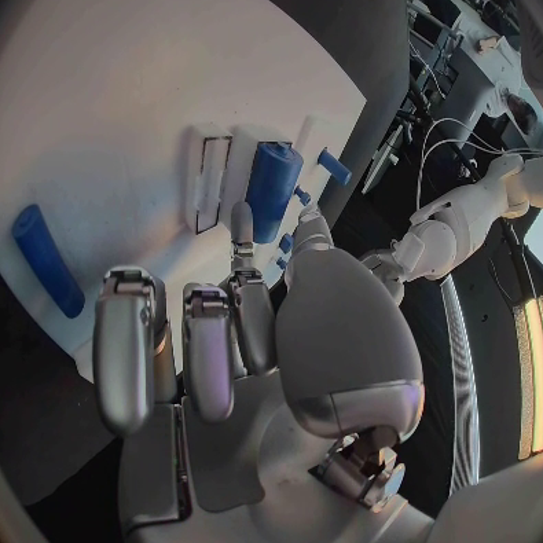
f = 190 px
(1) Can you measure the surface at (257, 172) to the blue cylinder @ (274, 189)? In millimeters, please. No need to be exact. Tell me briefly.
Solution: Close to 13 millimeters.
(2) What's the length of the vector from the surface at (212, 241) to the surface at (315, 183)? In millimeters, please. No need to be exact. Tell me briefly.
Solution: Close to 176 millimeters.
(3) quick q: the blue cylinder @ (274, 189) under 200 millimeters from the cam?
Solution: yes
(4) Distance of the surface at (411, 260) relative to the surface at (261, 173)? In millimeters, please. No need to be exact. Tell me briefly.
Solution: roughly 286 millimeters
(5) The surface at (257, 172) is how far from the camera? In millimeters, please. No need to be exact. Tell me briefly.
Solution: Maybe 109 millimeters.
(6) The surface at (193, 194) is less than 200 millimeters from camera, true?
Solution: yes
